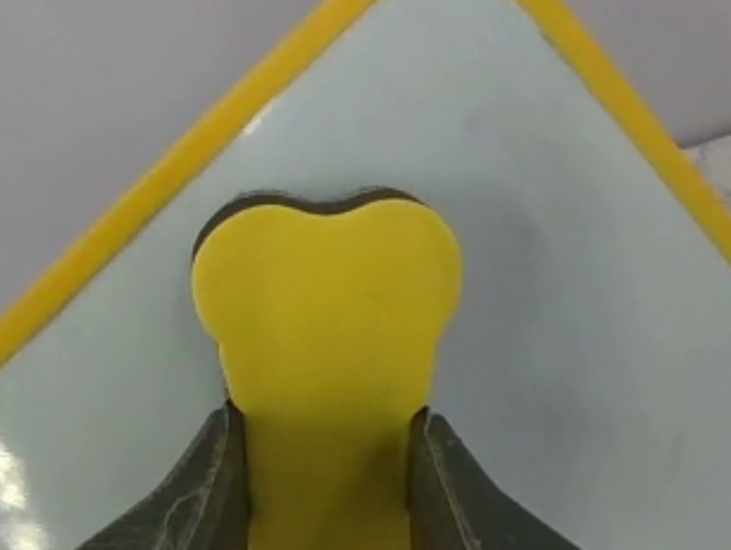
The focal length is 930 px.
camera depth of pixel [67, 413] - 0.160 meters
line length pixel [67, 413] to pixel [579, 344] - 0.090 meters
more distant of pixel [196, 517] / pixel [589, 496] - Pixel [589, 496]
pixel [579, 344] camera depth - 0.163 meters
